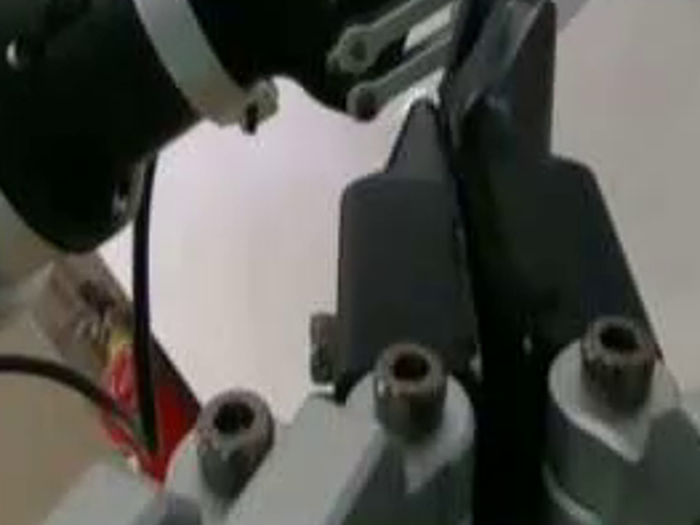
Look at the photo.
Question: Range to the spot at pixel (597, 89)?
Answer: Depth: 51.5 cm.

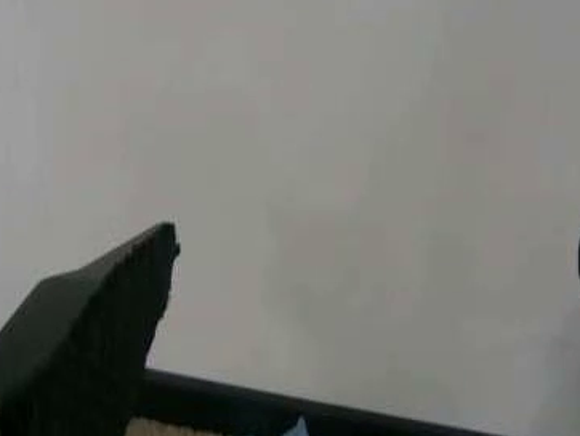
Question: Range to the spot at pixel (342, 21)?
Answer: Depth: 38.5 cm.

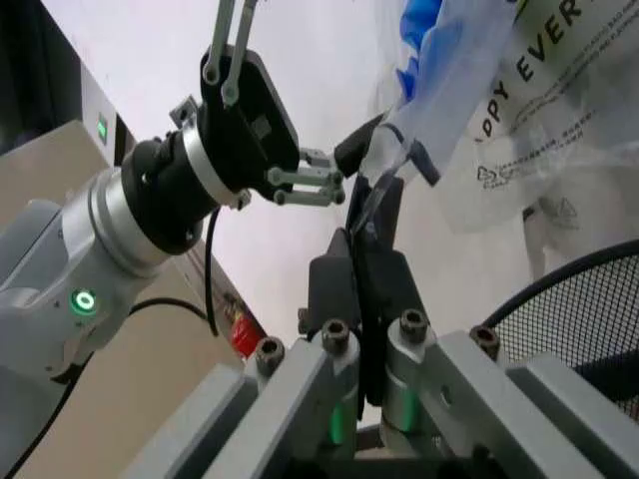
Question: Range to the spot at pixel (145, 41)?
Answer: Depth: 72.8 cm.

